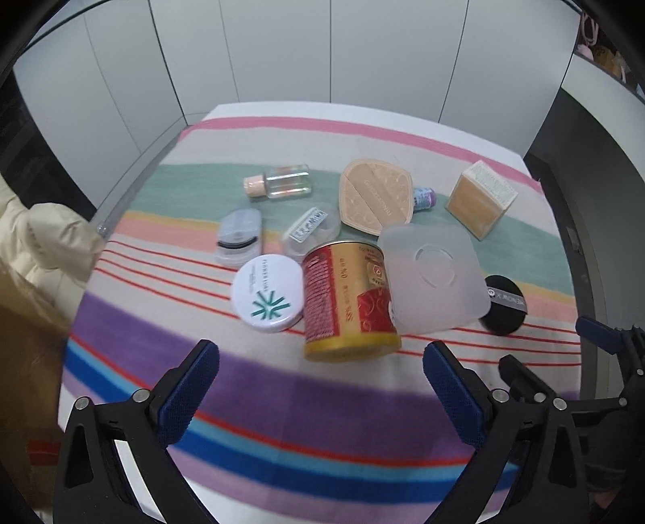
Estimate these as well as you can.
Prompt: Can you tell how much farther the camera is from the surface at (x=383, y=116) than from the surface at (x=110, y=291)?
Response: 12.0 centimetres

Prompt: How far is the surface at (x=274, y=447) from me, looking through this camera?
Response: 13.3 centimetres

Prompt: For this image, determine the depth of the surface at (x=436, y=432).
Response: 13.3 centimetres

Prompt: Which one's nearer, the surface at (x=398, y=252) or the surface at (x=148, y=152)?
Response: the surface at (x=398, y=252)

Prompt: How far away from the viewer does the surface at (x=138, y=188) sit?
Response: 90.9 centimetres

